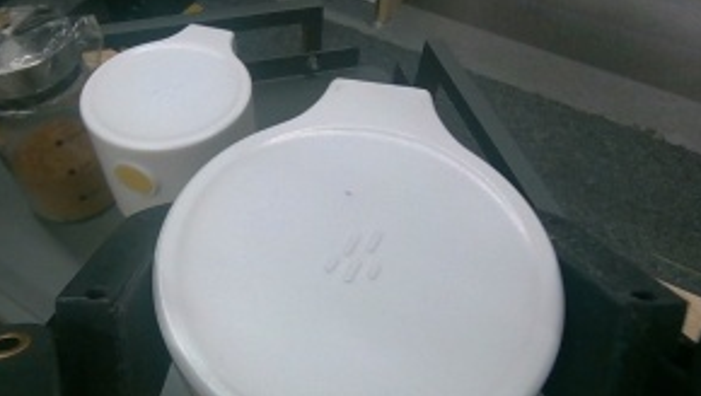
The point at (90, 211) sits 0.305 metres from the camera.
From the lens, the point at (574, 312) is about 0.086 metres away.
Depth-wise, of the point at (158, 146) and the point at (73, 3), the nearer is the point at (158, 146).
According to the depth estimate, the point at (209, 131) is 0.163 metres from the camera.
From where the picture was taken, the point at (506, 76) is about 1.663 metres away.
